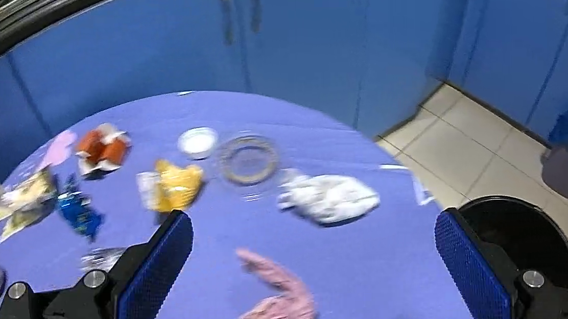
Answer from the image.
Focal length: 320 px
Tell me which way the blue bag at (565,129) should move sideways to be centred in the frame.
Answer:
left
Find the white lid in the image. Is the blue wrapper at (79,210) to the right or left of it?
Answer:
left
Going by the photo, to move the white lid to where the orange carton at (102,149) is, would you go right or left?
Answer:
left
Suppose the blue bag at (565,129) doesn't move. Would the white wad have to travel farther from the camera or closer to the camera to reach it?
Answer:
farther
If the robot picked up the yellow wrapper at (175,186), which horizontal direction would it need to carry it to reach the blue bag at (565,129)?
Answer:
right
In the camera image, is the white wad up or down from the orange carton at (102,149)?
Answer:
down
